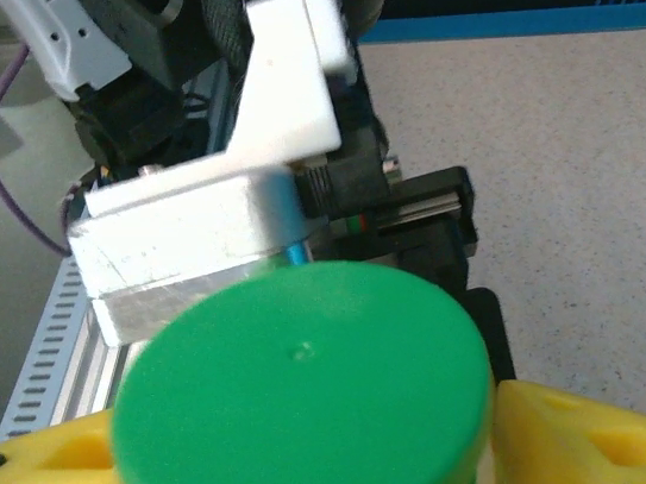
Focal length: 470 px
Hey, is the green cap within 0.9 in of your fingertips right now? no
